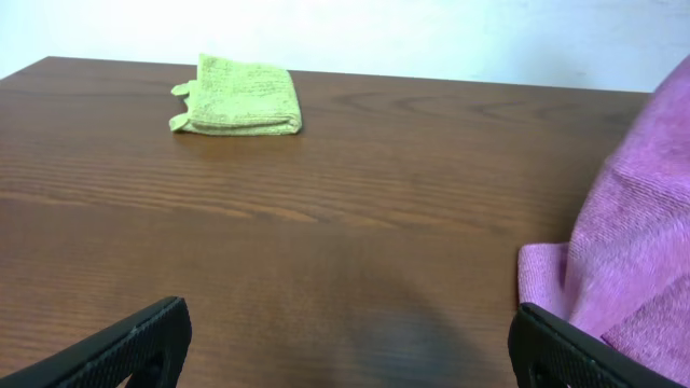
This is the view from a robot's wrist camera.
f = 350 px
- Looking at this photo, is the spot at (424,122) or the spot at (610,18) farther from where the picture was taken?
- The spot at (610,18) is further away.
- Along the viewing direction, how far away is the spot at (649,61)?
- 59.1 centimeters from the camera.
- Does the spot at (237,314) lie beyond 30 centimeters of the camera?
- no
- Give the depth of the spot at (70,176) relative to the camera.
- About 35.9 centimeters from the camera.
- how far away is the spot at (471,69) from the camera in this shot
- Maybe 60.5 centimeters.
